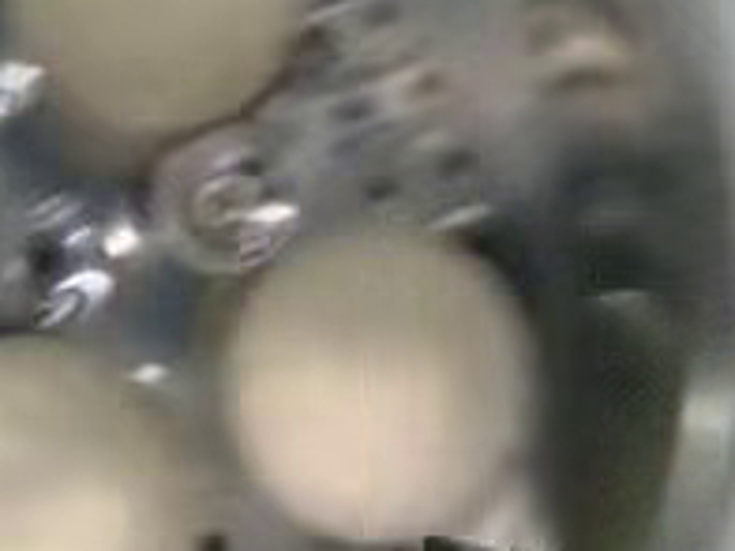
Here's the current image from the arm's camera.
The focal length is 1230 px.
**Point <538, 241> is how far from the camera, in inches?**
12.4 inches, roughly.

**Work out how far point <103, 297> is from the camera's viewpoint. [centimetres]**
Somewhere near 29.7 centimetres.

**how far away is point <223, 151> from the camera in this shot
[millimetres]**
Around 314 millimetres.

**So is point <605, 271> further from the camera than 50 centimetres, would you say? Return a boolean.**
False

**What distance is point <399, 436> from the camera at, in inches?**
Its depth is about 10.9 inches.

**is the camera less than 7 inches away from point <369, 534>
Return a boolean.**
False

